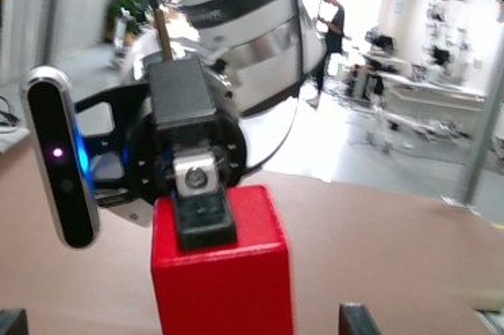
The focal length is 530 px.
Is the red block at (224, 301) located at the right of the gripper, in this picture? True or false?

True

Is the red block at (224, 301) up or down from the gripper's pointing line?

Down

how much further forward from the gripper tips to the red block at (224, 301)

Approximately 3.6 in

